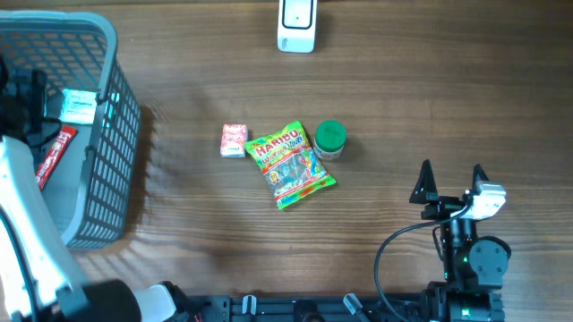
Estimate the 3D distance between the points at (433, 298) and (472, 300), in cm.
5.8
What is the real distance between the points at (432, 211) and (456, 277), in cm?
11.0
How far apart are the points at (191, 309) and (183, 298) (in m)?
0.026
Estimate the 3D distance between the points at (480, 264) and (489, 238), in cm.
4.1
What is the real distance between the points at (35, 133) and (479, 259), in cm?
66.4
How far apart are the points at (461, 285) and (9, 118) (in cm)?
63.4
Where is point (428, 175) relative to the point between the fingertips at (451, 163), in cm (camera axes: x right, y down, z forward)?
-5.5, 2.1, -3.8
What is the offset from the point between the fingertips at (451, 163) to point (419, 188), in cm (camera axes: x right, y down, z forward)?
-6.1, 4.5, -0.8
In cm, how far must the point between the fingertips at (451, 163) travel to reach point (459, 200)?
8.7
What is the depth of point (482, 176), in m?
0.725
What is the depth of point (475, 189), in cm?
74.3
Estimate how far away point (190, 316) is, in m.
0.740
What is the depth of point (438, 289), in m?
0.667
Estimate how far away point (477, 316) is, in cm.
62.4
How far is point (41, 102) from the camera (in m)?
0.587
